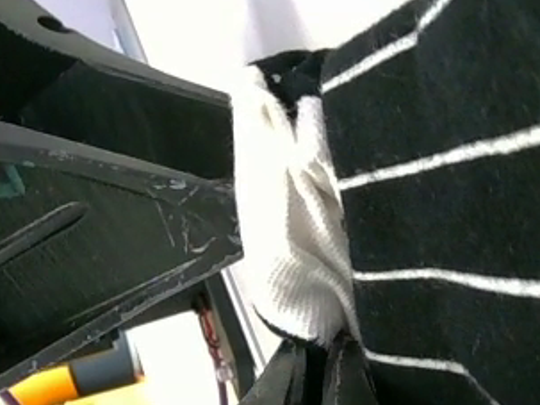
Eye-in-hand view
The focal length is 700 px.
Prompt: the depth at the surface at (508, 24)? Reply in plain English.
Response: In camera coordinates, the surface at (508, 24) has a depth of 0.071 m.

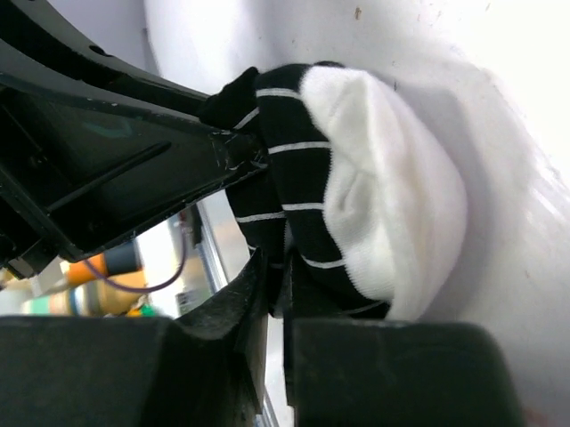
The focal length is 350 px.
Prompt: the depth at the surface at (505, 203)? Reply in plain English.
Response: In camera coordinates, the surface at (505, 203) has a depth of 0.066 m.

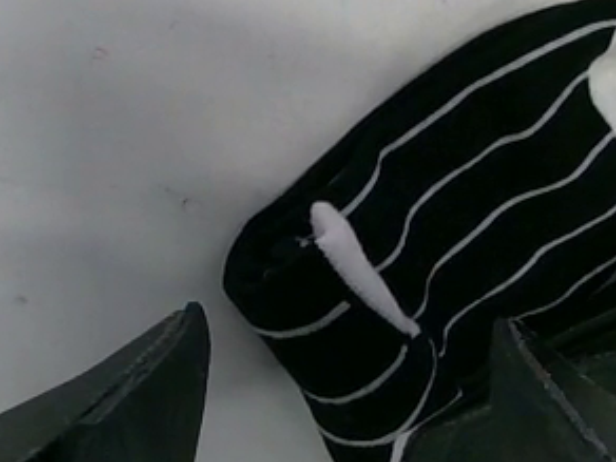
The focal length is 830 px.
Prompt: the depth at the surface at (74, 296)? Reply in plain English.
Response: In camera coordinates, the surface at (74, 296) has a depth of 0.165 m.

